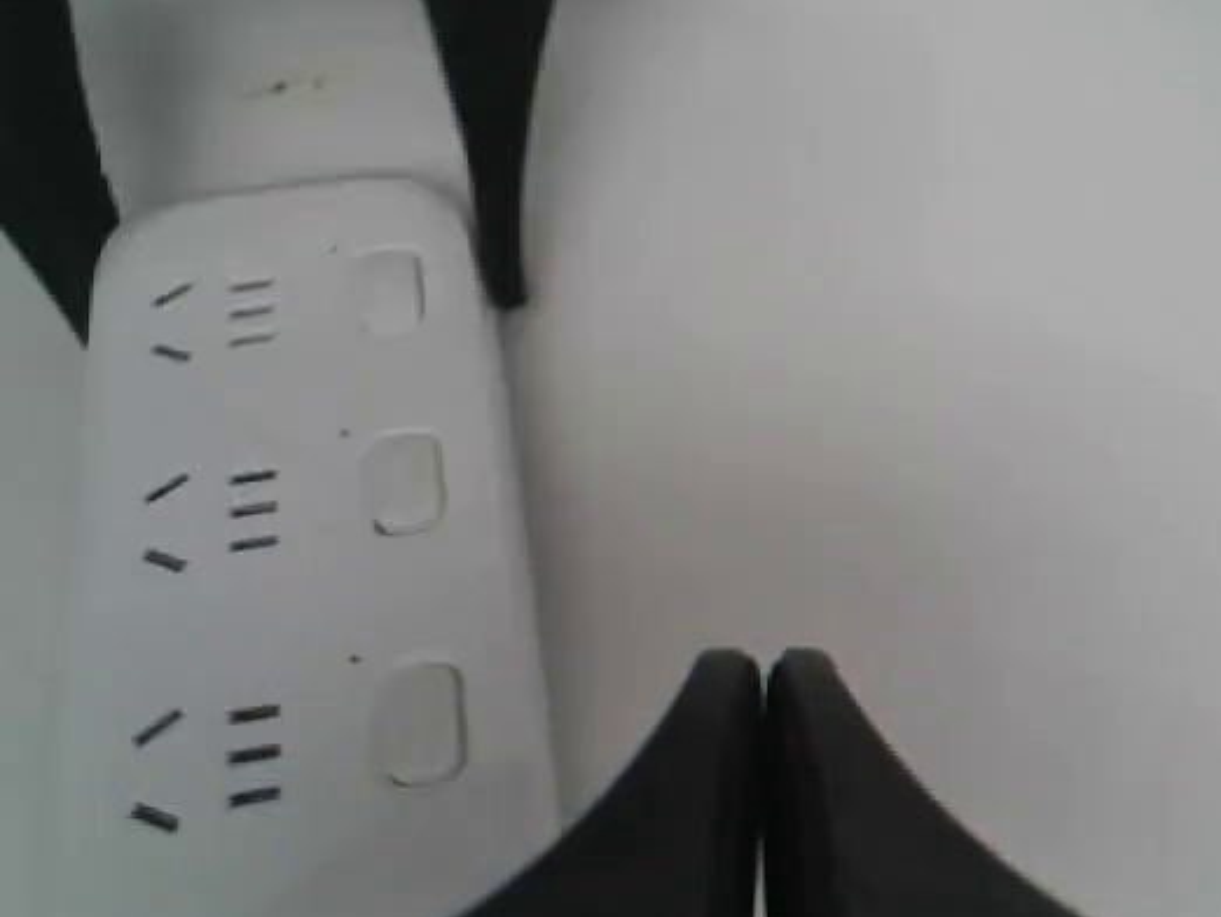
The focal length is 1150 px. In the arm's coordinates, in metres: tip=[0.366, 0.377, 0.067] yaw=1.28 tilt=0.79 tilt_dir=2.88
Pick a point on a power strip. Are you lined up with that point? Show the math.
Power strip: pixel (309, 742)
Where the gripper would land if lowered vertically: (756, 874)
Gap right in the image ≈ -0.068 m
Gap up in the image ≈ 0.016 m
Image right, in the arm's axes = (cos(yaw), sin(yaw)) = (cos(1.28), sin(1.28)) = (0.287, 0.958)
Image up, in the arm's axes = (-sin(yaw), cos(yaw)) = (-0.958, 0.287)
Move = gap right × image right + gap up × image up = -0.068 × (0.287, 0.958) + 0.016 × (-0.958, 0.287) = (-0.035, -0.061) m
Target = tip + move = (0.366, 0.377) + (-0.035, -0.061) = (0.331, 0.316) m
Distance to move = √((-0.035)² + (-0.061)²) = 0.070 m
Lined up (within 0.02 m)? 0.070 ≥ 0.02, so no
